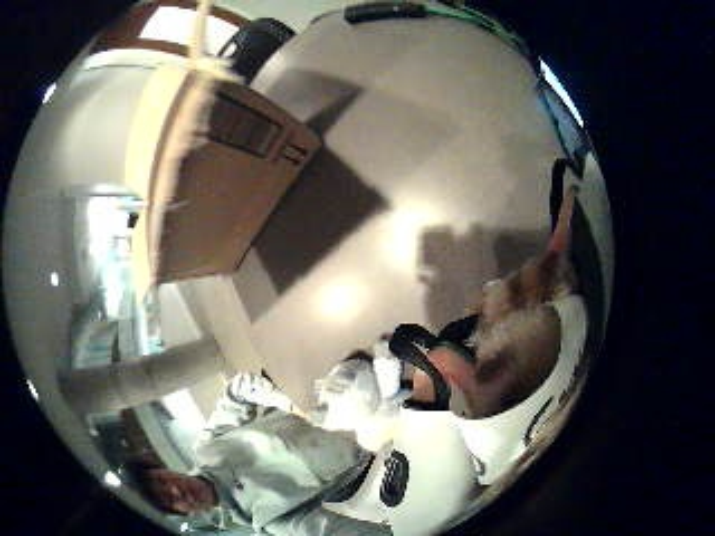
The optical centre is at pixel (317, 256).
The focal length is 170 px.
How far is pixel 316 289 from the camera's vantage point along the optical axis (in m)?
0.211

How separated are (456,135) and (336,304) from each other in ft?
0.723

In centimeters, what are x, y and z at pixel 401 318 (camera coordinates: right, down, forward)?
(8.3, 6.1, 15.5)

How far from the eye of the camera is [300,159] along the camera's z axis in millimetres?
191

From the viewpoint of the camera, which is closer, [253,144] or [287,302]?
[253,144]

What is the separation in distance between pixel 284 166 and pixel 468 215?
19.5cm

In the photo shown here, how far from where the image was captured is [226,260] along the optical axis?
0.266 m

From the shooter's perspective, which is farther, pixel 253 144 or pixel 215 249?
pixel 215 249

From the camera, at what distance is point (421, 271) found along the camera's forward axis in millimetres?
144

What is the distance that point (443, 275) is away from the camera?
13.2cm

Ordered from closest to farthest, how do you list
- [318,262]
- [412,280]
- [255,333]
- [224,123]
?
[224,123] → [412,280] → [318,262] → [255,333]

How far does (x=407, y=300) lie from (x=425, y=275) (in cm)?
2.9

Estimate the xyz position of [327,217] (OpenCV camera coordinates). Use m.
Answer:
(0.012, -0.045, 0.197)

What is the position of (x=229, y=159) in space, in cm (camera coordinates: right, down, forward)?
(-8.2, -9.0, 13.6)

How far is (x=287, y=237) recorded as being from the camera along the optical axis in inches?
9.20

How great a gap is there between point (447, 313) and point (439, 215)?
0.090 meters

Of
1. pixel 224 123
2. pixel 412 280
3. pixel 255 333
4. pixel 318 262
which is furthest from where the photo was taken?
pixel 255 333

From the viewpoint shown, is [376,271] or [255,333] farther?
[255,333]

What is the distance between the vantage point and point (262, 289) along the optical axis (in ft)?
0.886

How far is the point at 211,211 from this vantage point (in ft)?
0.559

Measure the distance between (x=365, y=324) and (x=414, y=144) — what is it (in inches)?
7.64

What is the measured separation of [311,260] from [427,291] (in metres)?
0.133

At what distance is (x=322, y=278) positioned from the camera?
0.204 m
